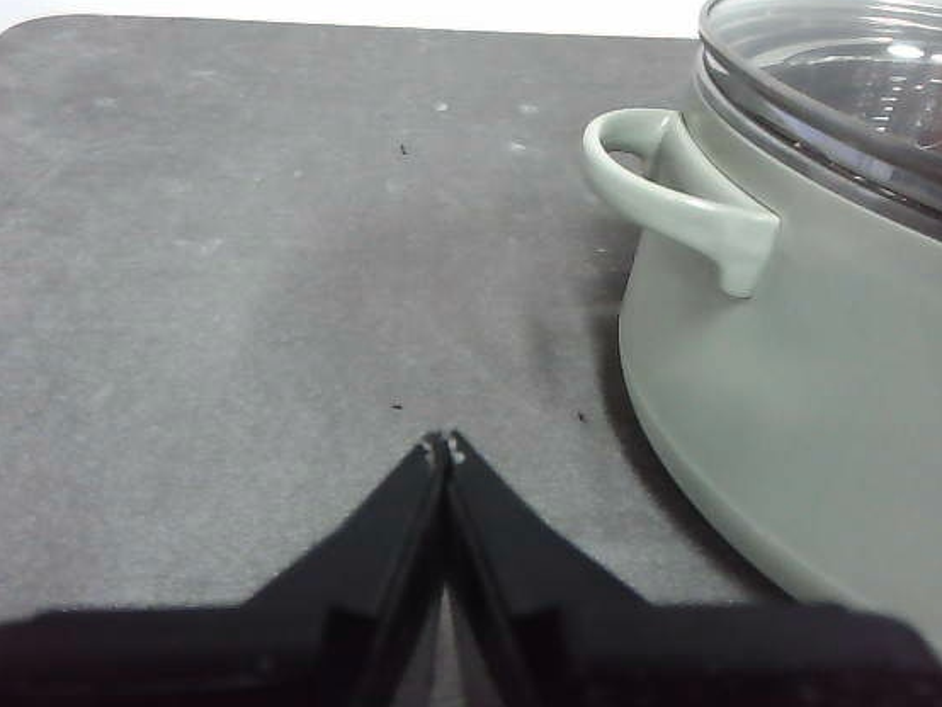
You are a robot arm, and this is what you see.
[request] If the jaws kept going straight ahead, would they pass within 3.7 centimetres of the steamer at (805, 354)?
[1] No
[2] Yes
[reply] 1
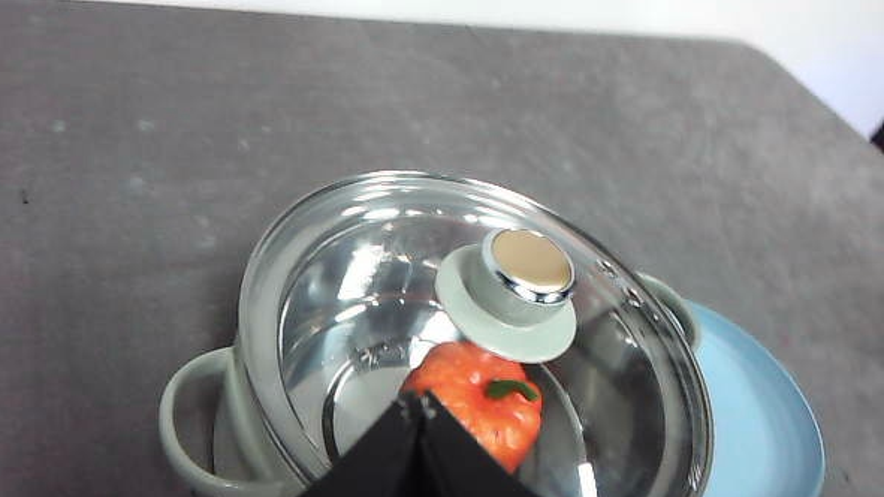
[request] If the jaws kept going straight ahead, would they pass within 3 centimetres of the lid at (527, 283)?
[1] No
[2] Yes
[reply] 1
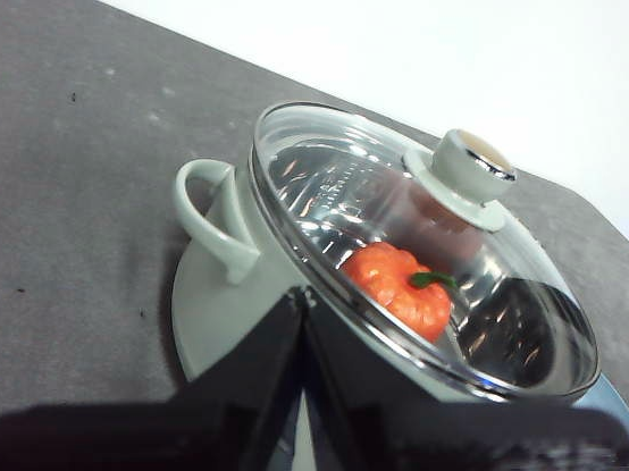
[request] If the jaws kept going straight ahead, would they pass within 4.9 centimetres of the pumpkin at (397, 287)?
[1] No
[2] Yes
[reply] 1
